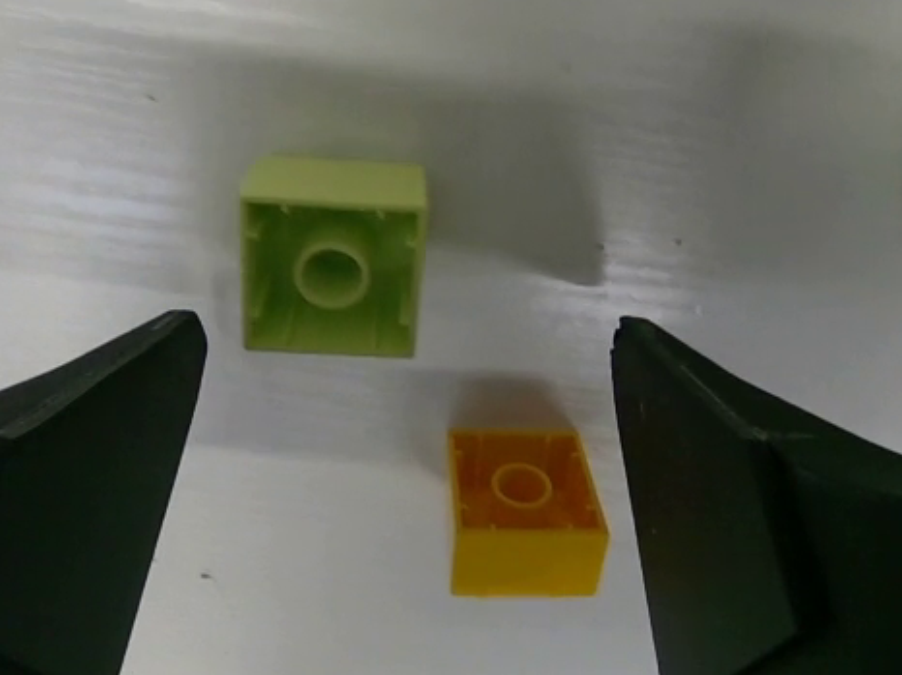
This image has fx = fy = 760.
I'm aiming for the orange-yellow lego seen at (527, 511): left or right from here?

In this image, the orange-yellow lego seen at (527, 511) sits on the gripper's right.

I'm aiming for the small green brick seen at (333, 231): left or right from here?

In this image, the small green brick seen at (333, 231) sits on the gripper's left.

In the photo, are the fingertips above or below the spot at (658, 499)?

In the photo, the fingertips are above the spot at (658, 499).

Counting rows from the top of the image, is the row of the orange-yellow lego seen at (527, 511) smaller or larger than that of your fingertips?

The row number is larger for the orange-yellow lego seen at (527, 511).

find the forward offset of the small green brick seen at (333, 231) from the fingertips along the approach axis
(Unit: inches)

Measured along the approach axis, the fingertips are short of the small green brick seen at (333, 231) by 0.2 inches.

